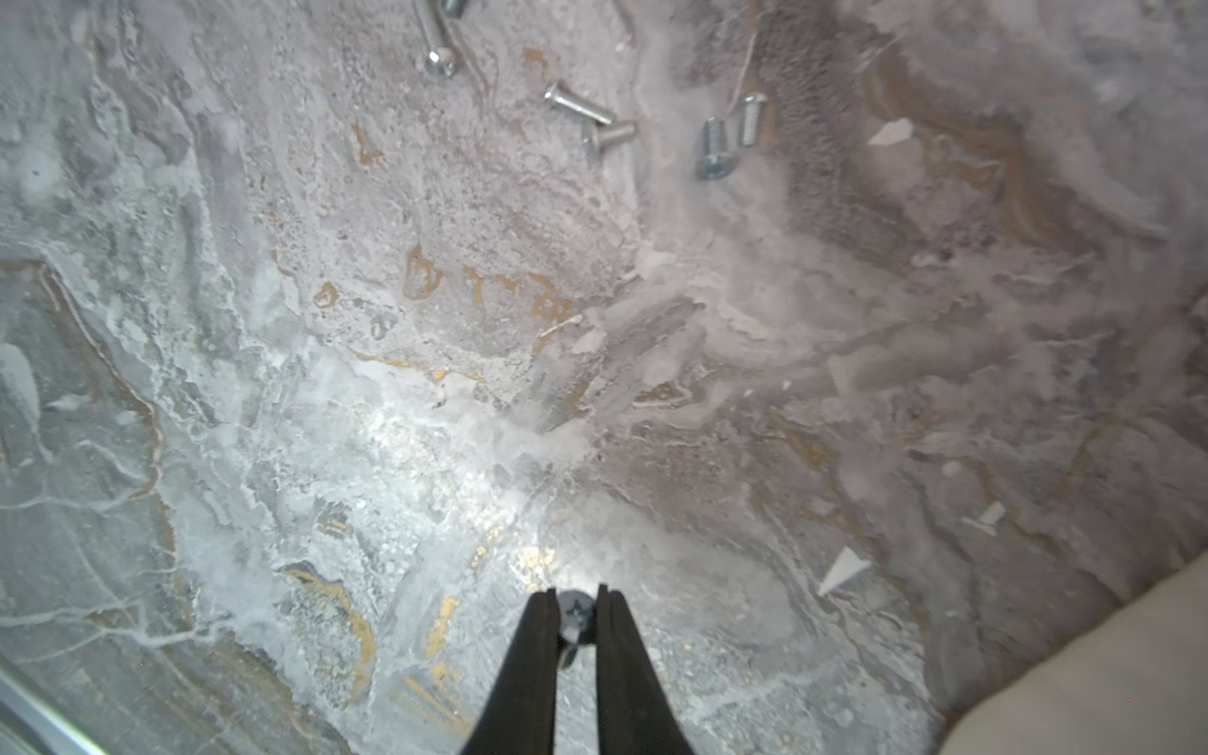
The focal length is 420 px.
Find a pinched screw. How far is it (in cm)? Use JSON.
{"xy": [618, 132], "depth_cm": 13.5}
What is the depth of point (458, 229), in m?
0.141
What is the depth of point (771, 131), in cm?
13.4
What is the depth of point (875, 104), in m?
0.132
